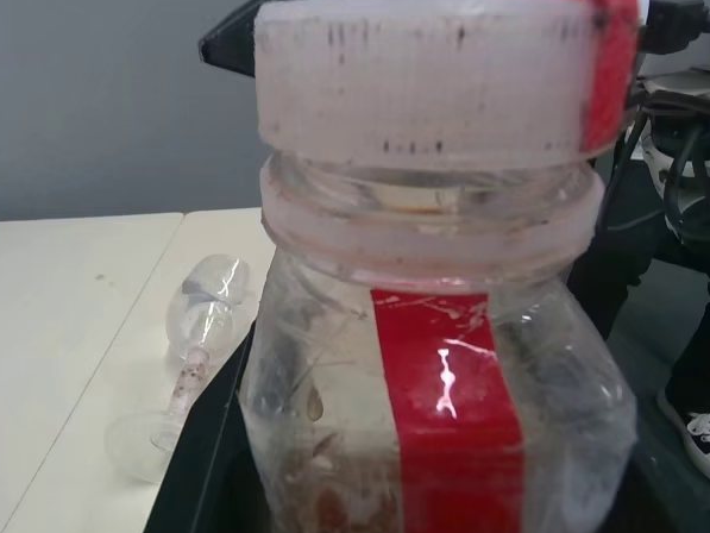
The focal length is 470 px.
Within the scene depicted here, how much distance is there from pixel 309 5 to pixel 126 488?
0.308 metres

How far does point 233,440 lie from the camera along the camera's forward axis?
6.2 centimetres

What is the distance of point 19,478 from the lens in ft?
0.955

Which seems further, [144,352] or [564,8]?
[144,352]

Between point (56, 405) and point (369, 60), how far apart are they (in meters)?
0.376

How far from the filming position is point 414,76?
64mm

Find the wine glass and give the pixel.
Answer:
[190, 347]

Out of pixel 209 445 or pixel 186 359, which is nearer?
pixel 209 445

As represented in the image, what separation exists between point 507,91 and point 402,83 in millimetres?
14

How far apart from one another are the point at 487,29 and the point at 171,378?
0.356m

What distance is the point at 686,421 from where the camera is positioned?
3.757 feet

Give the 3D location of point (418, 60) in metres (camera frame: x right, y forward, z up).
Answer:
(0.009, 0.064, 0.028)

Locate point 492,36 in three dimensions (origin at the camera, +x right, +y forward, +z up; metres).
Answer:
(0.019, 0.063, 0.031)

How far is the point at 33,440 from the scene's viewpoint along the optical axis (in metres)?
0.314

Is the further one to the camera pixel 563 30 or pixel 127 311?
pixel 127 311

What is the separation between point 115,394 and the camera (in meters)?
0.346

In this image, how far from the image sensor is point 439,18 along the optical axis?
0.062 metres

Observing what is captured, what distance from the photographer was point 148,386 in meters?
0.352
